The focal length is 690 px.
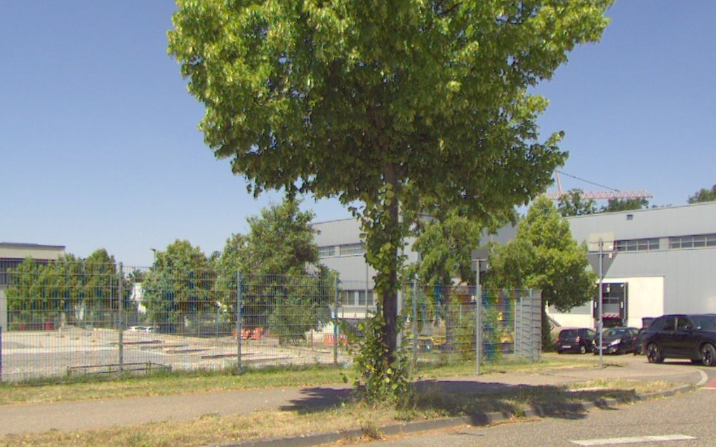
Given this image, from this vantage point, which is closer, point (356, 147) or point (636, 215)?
point (356, 147)

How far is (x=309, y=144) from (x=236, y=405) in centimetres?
339

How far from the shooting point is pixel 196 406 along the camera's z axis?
8.81 meters

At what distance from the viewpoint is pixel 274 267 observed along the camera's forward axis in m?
38.3

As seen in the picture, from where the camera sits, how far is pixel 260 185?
8.84 metres

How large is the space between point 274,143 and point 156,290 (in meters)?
42.1

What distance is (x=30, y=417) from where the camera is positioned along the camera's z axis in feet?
24.9

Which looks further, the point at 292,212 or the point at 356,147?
the point at 292,212

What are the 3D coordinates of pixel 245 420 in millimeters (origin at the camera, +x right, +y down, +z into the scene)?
(-1180, 1978, 7012)

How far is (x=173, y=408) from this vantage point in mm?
8487

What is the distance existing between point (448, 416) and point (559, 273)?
1501 inches

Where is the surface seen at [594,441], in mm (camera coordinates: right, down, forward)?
(2413, 2136, 7107)

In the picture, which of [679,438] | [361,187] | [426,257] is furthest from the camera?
[426,257]

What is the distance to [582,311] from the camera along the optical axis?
243ft

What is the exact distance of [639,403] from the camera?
32.6 ft

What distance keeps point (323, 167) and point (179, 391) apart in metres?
4.14

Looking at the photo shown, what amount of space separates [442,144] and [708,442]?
4370 millimetres

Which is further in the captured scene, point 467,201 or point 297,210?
point 297,210

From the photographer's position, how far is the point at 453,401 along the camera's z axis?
8421mm

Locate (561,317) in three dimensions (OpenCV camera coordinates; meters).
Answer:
(21.77, 9.76, 75.82)

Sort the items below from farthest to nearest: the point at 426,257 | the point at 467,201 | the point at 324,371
1. the point at 426,257
2. the point at 324,371
3. the point at 467,201

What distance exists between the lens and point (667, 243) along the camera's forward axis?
2682 inches

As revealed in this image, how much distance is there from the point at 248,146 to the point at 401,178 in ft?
6.71
